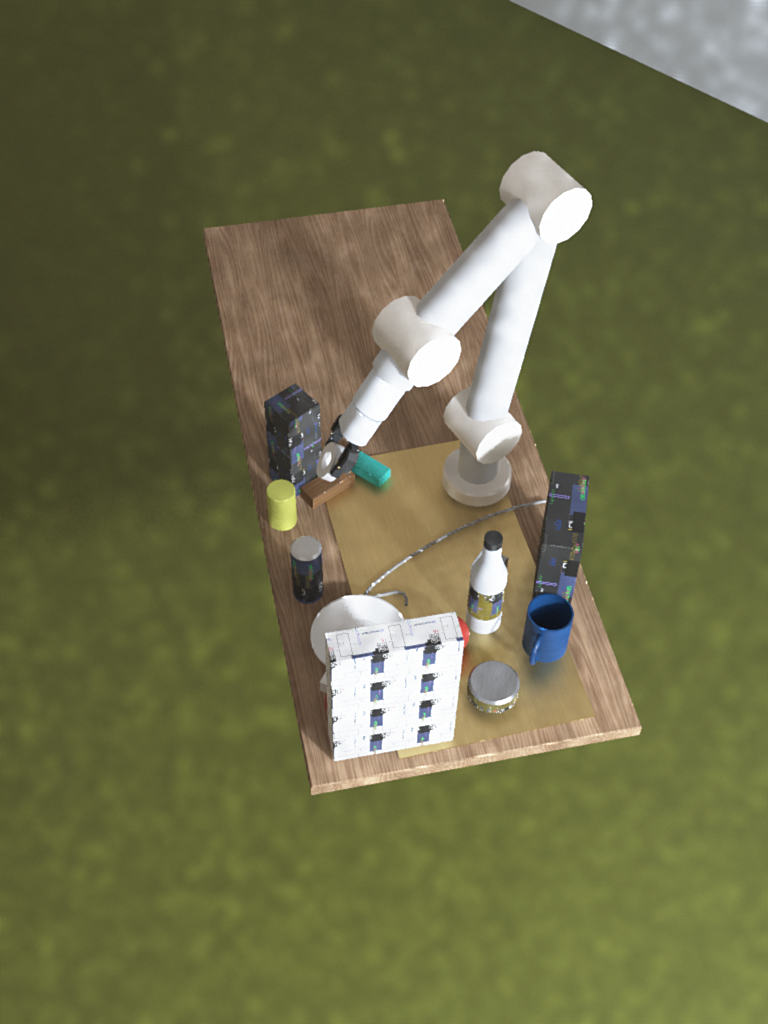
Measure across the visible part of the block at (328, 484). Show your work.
Actual span ~ 10.3 cm
Opposite edges: (304, 500), (350, 471)
Span in the image = sqrt((350 - 304)**2 + (500 - 471)**2) = 54 px
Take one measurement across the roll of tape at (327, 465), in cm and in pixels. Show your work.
Actual span ~ 6.1 cm
Opposite edges: (324, 478), (334, 443)
Span in the image = sqrt((334 - 324)**2 + (478 - 443)**2) = 36 px
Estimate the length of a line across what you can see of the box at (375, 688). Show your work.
Actual span ~ 20.1 cm
Opposite edges: (327, 697), (459, 675)
Span in the image = sqrt((459 - 327)**2 + (697 - 675)**2) = 134 px
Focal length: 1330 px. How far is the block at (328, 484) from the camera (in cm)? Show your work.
Depth = focal length * actual span / span in the image = 1330 * 10.3 / 54 = 253.7 cm
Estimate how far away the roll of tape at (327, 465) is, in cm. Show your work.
Depth = focal length * actual span / span in the image = 1330 * 6.1 / 36 = 225.4 cm
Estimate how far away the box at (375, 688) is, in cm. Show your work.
Depth = focal length * actual span / span in the image = 1330 * 20.1 / 134 = 199.5 cm
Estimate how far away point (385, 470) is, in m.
2.473
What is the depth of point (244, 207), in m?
4.349
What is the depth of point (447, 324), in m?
2.025
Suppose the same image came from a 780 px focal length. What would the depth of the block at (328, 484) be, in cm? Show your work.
Depth = focal length * actual span / span in the image = 780 * 10.3 / 54 = 148.8 cm
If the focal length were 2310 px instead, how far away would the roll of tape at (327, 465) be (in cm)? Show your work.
Depth = focal length * actual span / span in the image = 2310 * 6.1 / 36 = 391.4 cm
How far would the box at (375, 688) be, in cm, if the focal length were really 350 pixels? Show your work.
Depth = focal length * actual span / span in the image = 350 * 20.1 / 134 = 52.5 cm
